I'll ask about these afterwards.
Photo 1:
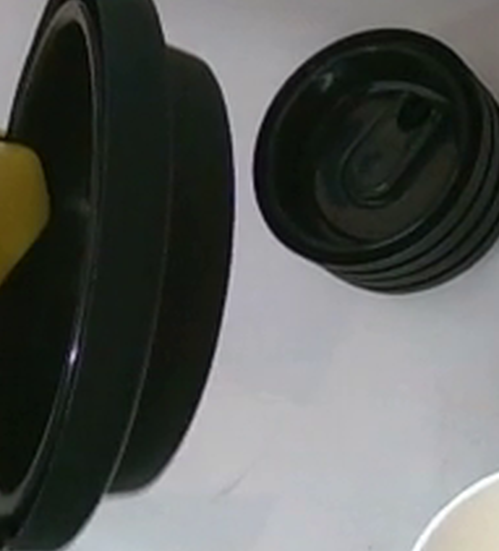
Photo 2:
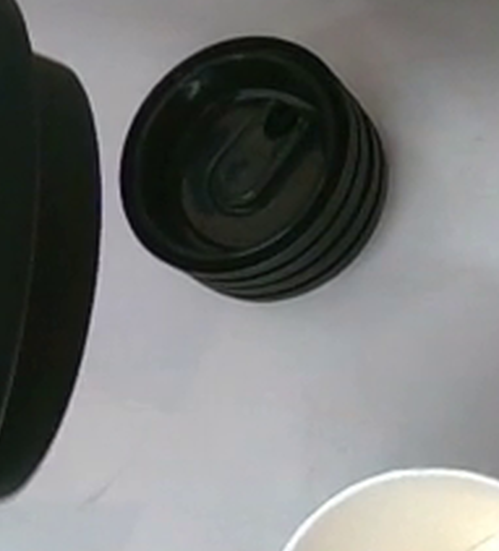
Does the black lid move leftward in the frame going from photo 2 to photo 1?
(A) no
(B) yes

A

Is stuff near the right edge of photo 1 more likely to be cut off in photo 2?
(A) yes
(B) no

B

